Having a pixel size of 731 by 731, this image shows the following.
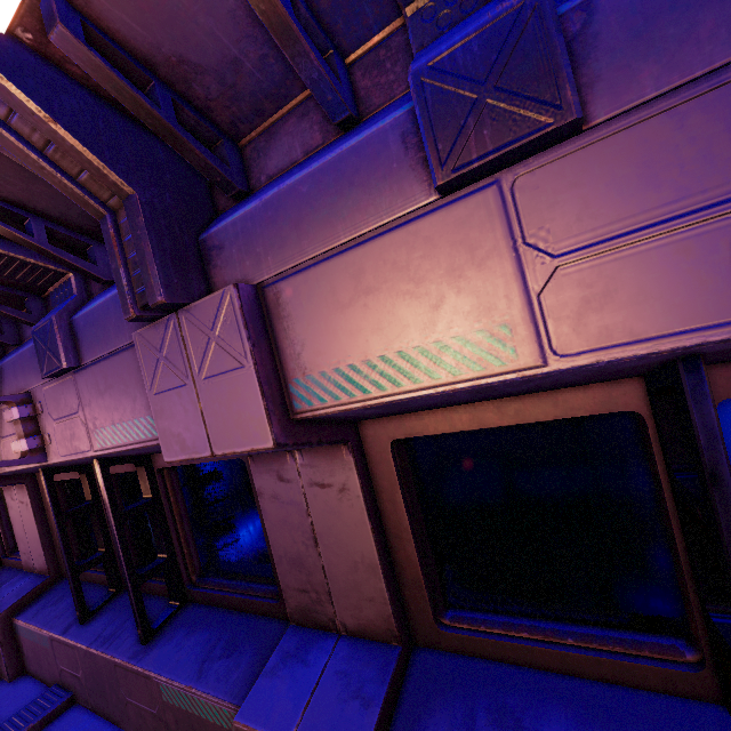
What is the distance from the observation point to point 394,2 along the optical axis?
1333mm

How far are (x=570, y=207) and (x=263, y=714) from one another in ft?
9.30

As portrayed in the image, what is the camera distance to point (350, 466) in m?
2.10

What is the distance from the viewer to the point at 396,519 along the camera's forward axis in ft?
7.00

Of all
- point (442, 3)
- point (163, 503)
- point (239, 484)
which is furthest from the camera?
point (163, 503)

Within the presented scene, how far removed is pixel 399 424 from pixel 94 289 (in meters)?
2.47

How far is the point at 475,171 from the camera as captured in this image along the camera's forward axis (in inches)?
43.9

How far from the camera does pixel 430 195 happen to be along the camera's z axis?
4.12 ft

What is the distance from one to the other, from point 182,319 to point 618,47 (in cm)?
189

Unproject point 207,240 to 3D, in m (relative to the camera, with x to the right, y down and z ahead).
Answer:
(-0.79, -0.62, 1.82)

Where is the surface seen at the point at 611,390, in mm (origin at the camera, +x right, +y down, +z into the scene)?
(1035, 103, 1537)

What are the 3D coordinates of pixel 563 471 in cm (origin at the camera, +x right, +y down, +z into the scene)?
(99, 53, 183)

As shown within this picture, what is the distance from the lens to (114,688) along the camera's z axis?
309cm

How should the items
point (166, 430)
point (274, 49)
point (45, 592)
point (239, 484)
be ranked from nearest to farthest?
point (274, 49) → point (166, 430) → point (239, 484) → point (45, 592)

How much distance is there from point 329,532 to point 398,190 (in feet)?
6.34

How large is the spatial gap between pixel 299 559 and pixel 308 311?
67.7 inches

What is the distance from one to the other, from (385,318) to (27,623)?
216 inches

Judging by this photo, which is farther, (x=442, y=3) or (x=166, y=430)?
(x=166, y=430)

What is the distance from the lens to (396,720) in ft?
6.14

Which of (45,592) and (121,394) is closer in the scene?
(121,394)

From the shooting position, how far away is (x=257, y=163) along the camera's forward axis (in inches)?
71.4

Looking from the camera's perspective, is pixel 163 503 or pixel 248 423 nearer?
pixel 248 423

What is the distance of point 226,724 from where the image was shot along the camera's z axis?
2326 millimetres
